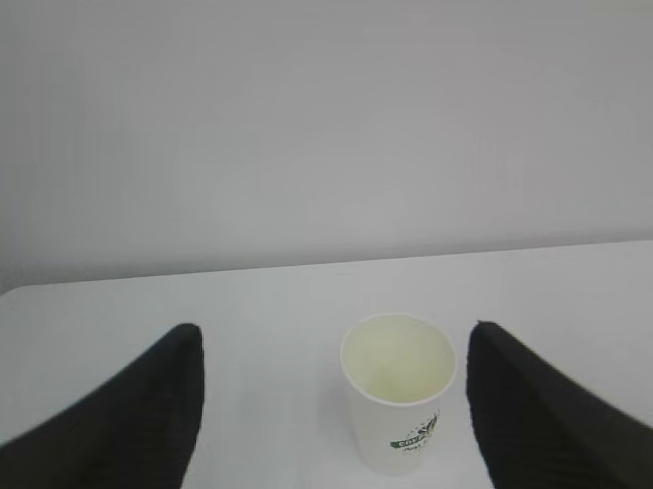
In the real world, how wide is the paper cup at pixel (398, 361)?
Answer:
0.07 meters
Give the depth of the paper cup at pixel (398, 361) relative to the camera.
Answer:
0.43 meters
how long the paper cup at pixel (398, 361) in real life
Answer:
0.13 meters
